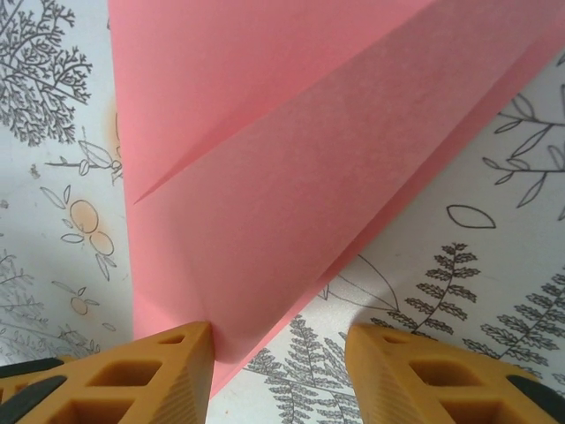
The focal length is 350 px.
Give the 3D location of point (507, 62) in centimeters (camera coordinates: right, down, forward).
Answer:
(3.7, -2.5, 5.7)

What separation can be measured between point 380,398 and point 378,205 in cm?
4.1

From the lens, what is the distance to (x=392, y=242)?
0.251 ft

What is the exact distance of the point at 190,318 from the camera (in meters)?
0.102

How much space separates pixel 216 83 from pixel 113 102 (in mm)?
33

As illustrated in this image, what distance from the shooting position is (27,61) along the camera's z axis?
9.5cm

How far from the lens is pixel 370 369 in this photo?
0.080 metres

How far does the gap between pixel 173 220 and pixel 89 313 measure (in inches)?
2.74

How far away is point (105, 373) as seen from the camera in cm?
6.8

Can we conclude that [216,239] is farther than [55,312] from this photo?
No

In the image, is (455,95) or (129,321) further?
(129,321)

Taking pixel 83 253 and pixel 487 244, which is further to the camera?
pixel 83 253

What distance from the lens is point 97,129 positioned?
0.095 meters

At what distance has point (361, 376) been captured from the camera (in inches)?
3.47

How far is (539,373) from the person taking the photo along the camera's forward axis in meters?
0.076

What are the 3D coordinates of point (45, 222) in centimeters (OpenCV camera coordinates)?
(-8.3, 0.4, 12.0)

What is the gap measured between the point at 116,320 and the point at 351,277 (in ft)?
0.300

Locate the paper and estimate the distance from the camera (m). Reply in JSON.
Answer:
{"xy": [282, 169], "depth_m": 0.075}
